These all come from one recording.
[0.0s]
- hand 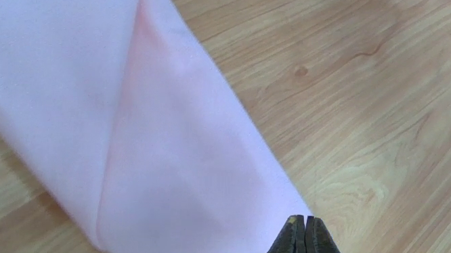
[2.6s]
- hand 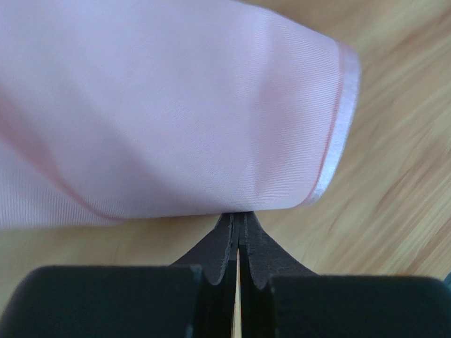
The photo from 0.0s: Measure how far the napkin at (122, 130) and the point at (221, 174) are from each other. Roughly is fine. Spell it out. Five centimetres
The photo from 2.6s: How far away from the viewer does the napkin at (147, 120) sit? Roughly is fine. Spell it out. Thirteen centimetres
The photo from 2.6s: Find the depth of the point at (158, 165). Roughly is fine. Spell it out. Thirteen centimetres
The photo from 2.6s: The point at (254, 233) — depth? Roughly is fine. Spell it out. Ten centimetres
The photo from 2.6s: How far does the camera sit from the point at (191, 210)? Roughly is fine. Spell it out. Fourteen centimetres
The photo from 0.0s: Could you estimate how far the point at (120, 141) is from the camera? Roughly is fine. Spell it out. Nineteen centimetres
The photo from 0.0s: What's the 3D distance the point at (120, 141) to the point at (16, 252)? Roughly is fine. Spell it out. Six centimetres
